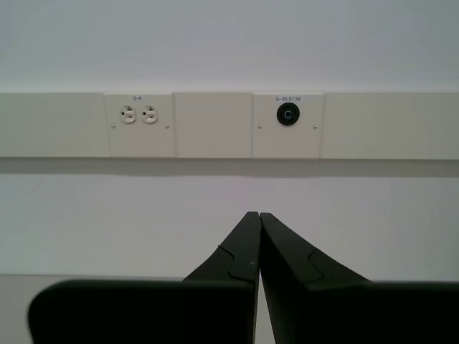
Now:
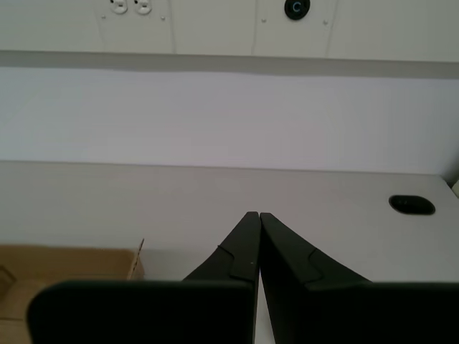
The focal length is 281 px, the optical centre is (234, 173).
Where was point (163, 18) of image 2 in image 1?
[167, 127]
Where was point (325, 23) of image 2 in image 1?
[315, 127]
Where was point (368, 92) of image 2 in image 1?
[367, 190]
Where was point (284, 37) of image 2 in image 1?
[279, 140]
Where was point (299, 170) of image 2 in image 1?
hidden
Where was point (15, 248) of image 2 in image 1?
out of view
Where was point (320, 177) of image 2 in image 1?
hidden
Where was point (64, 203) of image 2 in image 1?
hidden
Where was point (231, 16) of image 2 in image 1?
[229, 124]
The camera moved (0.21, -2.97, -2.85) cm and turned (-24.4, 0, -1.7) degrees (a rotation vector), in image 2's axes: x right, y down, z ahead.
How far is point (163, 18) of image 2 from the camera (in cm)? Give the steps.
Match in image 1: (167, 127)
Lens distortion: small
With the camera's turn undone = (167, 127) rotated by (24.4, 0, 1.7) degrees = (158, -17)
Shift in y = -17 - 18 = -35 px
Pixels from centre = -17 - 173 = -190 px
Depth = (focal length * move down - pixels from centre * move ahead) / shift = (281 * (-2.97) - (-190) * (-2.85)) / (-35) = (-834.57 - 541.5) / (-35) = -1376.07 / (-35) = 39.3 cm
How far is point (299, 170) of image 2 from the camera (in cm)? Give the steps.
Match in image 1: hidden, so can't triangulate
Depth ≈ 72.3 cm
